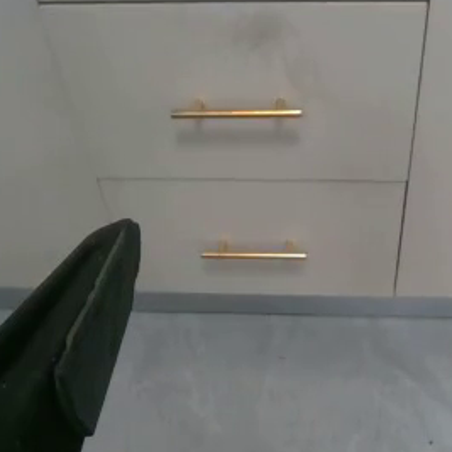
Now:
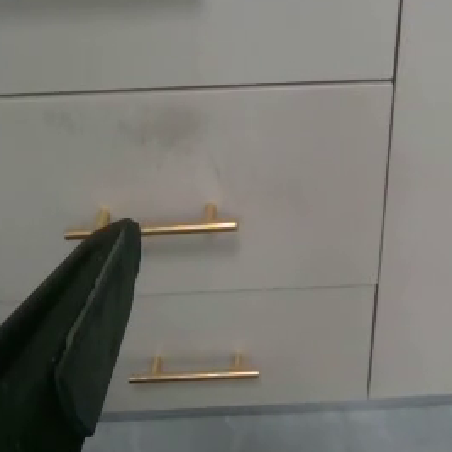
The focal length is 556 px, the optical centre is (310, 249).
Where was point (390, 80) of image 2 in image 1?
[425, 0]
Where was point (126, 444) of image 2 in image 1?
[189, 327]
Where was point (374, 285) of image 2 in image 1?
[405, 185]
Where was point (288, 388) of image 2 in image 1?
[328, 281]
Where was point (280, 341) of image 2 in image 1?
[324, 233]
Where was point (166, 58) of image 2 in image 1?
out of view
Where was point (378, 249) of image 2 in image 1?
[409, 150]
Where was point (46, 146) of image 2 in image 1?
[165, 42]
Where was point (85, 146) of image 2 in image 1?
[193, 43]
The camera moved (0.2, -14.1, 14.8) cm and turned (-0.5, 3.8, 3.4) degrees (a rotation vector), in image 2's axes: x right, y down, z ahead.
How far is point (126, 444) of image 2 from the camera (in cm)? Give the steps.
In image 1: (189, 327)
Lens distortion: small
Corrected for the turn = (189, 327) rotated by (0.5, -3.8, -3.4) degrees = (155, 332)
Disparity in y = 332 − 444 = -112 px
Pixels from centre = 332 − 249 = 83 px
Depth = (focal length × move down − pixels from centre × move ahead) / disparity = (556 × (-14.1) − 83 × 14.8) / (-112) = (-7839.6 − 1228.4) / (-112) = -9068 / (-112) = 81.0 cm
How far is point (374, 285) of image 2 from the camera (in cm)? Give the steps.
In image 1: (405, 185)
Lens distortion: small
Corrected for the turn = (405, 185) rotated by (0.5, -3.8, -3.4) degrees = (363, 176)
Disparity in y = 176 − 285 = -109 px
Pixels from centre = 176 − 249 = -73 px
Depth = (focal length × move down − pixels from centre × move ahead) / disparity = (556 × (-14.1) − (-73) × 14.8) / (-109) = (-7839.6 − (-1080.4)) / (-109) = -6759.2 / (-109) = 62.0 cm
